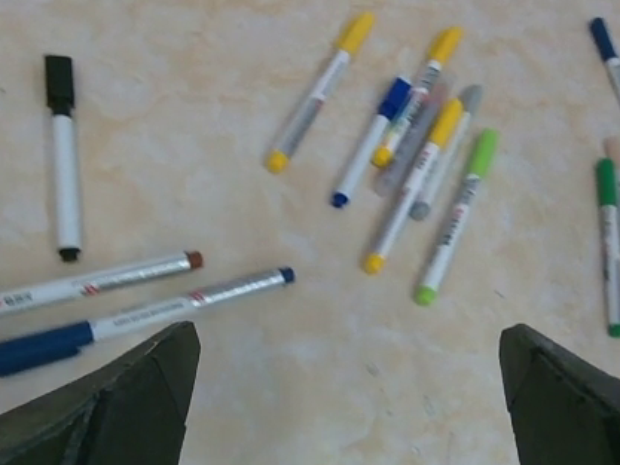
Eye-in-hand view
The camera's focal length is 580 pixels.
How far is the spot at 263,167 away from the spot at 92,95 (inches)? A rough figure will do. 4 inches.
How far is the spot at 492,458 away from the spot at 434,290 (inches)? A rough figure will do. 4 inches.
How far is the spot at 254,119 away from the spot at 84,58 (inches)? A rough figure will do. 4 inches.
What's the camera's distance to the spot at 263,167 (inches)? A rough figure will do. 13 inches.
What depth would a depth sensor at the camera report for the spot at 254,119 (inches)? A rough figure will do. 13 inches.
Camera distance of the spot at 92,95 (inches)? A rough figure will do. 12 inches.
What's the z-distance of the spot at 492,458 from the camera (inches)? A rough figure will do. 12 inches.
